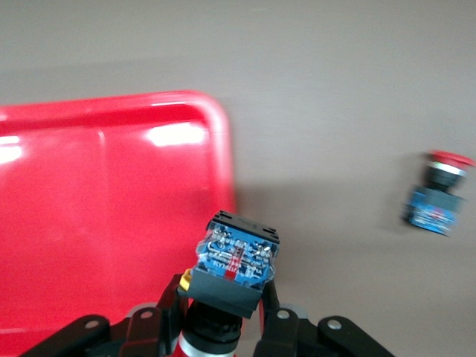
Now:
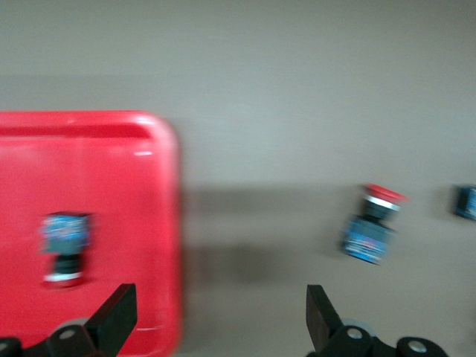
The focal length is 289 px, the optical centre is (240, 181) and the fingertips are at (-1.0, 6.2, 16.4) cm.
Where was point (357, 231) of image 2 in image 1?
[424, 201]
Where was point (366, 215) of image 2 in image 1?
[433, 183]
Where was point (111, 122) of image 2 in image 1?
[155, 105]
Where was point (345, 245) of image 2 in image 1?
[411, 217]
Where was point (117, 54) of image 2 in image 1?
[156, 36]
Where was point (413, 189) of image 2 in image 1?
out of view
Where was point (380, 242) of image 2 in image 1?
[449, 211]
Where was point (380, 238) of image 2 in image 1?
[449, 207]
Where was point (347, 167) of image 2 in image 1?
[407, 136]
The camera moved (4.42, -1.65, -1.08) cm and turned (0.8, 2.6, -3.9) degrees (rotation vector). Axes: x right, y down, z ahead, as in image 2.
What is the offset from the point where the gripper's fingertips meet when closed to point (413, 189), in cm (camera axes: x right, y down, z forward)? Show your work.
Same point in image 1: out of view, so can't triangulate
Depth ≈ 31.6 cm
Right of the camera ≈ 19.1 cm
Down from the camera ≈ 0.8 cm
Offset = (right, down, depth) - fingertips = (19.1, 0.8, 31.6) - (-1.0, 6.2, 16.4) = (20.1, -5.4, 15.2) cm
Between the fingers? no
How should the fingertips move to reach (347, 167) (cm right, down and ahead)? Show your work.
Same point in image 1: (407, 136)
Lens distortion: small
Corrected for the turn = (407, 136) rotated by (-0.8, -2.6, 3.9) degrees = (392, 152)
Parallax in x = 392 - 347 = 45 px
Pixels from centre = 392 - 240 = 152 px
Depth = (focal length · move right - pixels from centre · move ahead) / parallax = (289 · 4.42 - 152 · (-1.08)) / 45 = (1277.38 - (-164.16)) / 45 = 1441.54 / 45 = 32.0 cm
Right of the camera = (x - centre x) · depth / focal length = (347 - 240) · 32.0 / 289 = 11.8 cm
Down from the camera = (y - centre y) · depth / focal length = (167 - 181) · 32.0 / 289 = -1.6 cm
Offset = (right, down, depth) - fingertips = (11.8, -1.6, 32.0) - (-1.0, 6.2, 16.4) = (12.8, -7.8, 15.6) cm
Between the fingers? no
